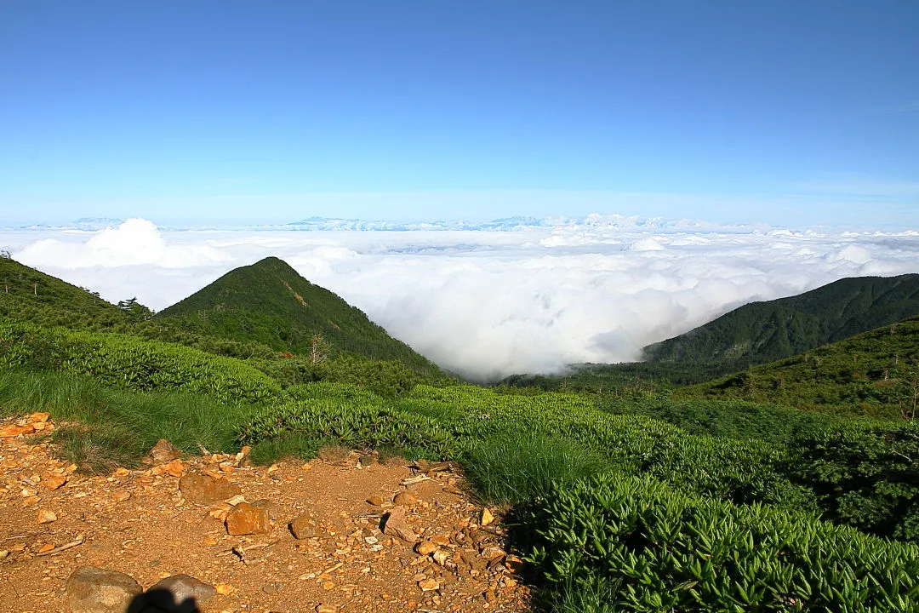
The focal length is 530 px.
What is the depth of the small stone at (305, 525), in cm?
422.3
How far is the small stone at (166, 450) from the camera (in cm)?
558.6
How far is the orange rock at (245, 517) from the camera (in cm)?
422.7
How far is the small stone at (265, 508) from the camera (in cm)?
461.3
